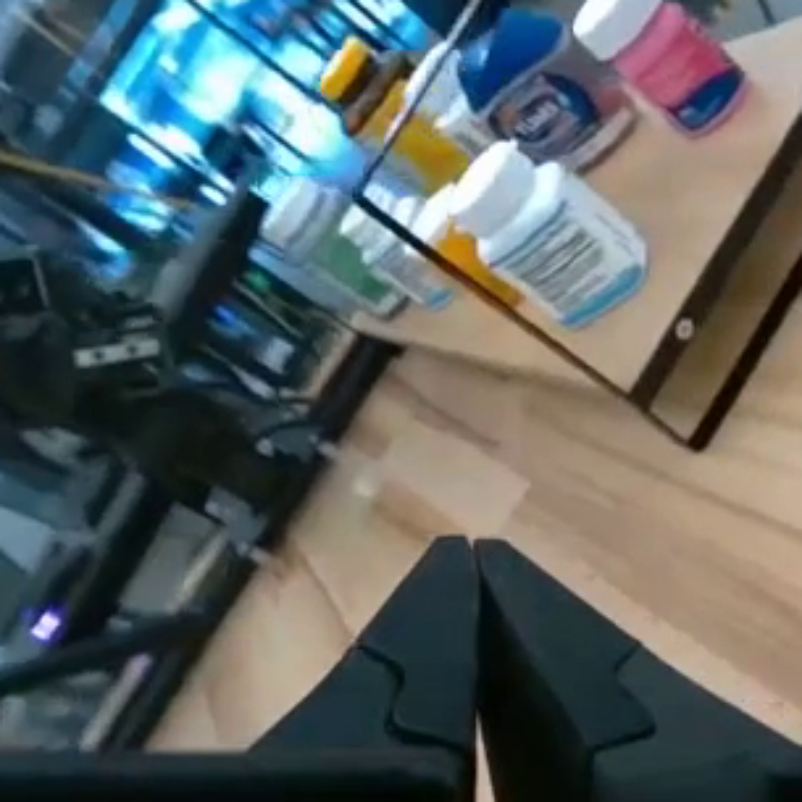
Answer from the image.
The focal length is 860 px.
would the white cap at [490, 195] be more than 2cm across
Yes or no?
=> yes
